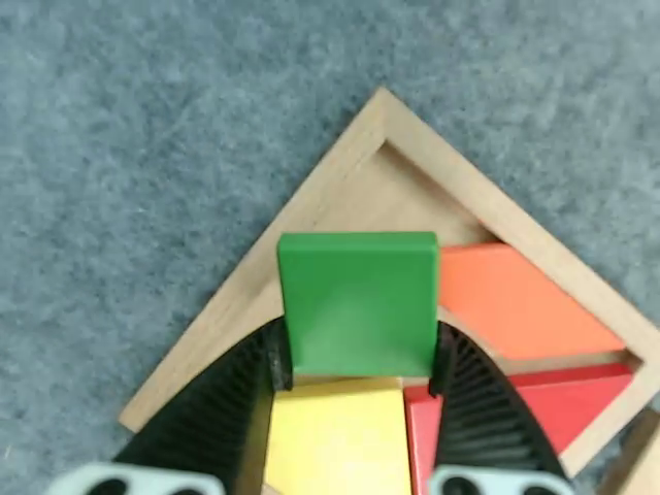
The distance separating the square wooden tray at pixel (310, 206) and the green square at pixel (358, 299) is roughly 32 mm.
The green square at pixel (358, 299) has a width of 36 mm.
